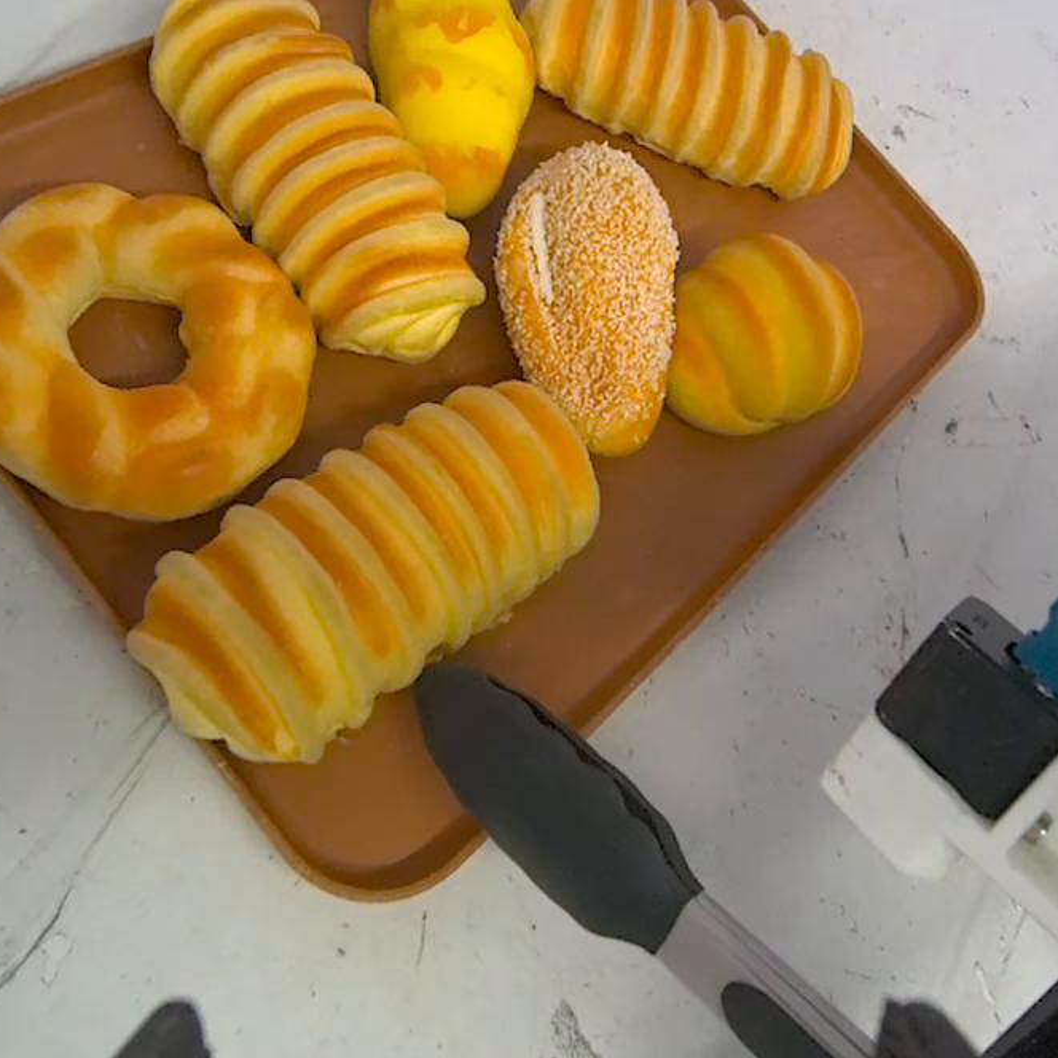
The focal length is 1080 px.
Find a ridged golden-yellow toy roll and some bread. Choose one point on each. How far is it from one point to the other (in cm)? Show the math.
Ridged golden-yellow toy roll: pixel (657, 69), depth: about 42.9 cm
Bread: pixel (381, 561), depth: about 29.7 cm
Gap in the image plane: about 19.2 cm
Depth gap = 42.9 - 29.7 = 13.2 cm
Straight-line distance = sqrt(gap in the image plane^2 + depth gap^2) = sqrt(19.2^2 + 13.2^2) = 23.3 cm
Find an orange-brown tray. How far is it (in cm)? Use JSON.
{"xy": [359, 813], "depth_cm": 30.9}
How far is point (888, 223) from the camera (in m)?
0.49
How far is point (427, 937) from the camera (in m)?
0.30
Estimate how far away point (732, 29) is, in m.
0.45
